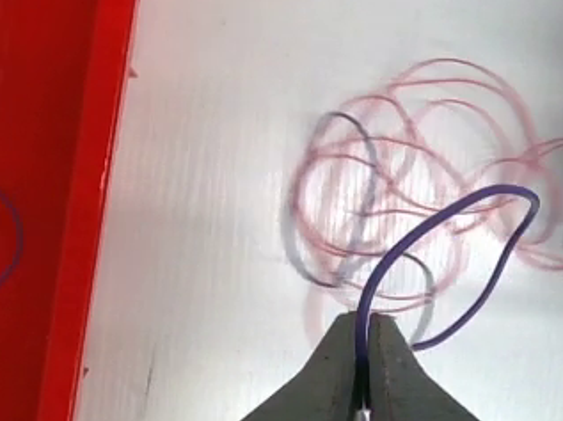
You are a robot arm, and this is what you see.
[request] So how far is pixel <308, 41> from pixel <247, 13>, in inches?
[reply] Approximately 1.3 in
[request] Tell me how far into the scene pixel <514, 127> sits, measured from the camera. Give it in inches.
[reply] Approximately 14.6 in
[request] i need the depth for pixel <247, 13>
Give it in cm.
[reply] Approximately 35.9 cm
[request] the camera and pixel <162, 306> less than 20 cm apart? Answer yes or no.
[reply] No
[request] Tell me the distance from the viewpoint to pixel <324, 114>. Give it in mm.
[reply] Approximately 364 mm
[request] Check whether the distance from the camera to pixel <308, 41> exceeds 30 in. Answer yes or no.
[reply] No
